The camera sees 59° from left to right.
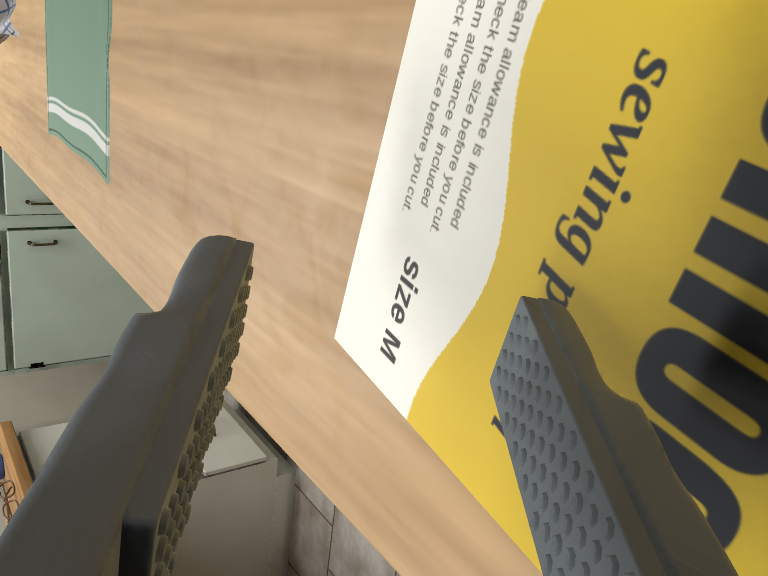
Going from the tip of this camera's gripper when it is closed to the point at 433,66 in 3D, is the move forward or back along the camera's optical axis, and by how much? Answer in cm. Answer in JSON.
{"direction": "forward", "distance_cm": 4.7}

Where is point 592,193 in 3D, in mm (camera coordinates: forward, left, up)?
(153, -47, 21)

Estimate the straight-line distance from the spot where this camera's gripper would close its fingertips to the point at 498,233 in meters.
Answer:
0.047

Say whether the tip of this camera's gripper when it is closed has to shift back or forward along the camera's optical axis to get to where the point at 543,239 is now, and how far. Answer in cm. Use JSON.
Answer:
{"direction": "forward", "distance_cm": 2.0}

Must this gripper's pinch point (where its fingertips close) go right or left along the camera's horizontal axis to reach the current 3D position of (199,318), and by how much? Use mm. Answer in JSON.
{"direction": "left", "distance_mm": 26}

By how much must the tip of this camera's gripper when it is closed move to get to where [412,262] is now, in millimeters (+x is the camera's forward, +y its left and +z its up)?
(63, -10, 9)

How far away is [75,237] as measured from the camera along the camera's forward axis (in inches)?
97.31

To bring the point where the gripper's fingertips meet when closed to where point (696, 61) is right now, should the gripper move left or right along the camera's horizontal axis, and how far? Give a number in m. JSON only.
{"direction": "right", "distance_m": 0.062}

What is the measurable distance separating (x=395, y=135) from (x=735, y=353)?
0.118 meters

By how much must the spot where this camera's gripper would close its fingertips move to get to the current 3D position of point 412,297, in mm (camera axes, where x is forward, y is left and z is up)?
(64, -10, -2)

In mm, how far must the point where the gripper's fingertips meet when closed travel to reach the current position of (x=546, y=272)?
46

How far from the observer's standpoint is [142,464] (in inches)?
2.90

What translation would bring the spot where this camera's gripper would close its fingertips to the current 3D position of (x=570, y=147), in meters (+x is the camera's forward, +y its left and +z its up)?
(0.011, -0.044, 0.034)

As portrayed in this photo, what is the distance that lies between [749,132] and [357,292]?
0.138 meters

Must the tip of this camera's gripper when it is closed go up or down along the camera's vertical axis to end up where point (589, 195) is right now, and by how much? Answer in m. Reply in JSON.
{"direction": "up", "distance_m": 0.022}

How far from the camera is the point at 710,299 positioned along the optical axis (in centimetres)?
13.3

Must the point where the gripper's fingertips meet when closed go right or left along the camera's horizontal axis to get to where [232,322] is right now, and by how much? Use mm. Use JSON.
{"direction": "left", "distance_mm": 23}

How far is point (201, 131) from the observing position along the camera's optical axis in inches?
14.03

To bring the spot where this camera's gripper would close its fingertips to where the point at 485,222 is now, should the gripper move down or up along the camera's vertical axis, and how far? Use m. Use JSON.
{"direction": "up", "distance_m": 0.019}

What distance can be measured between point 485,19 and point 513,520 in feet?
0.434
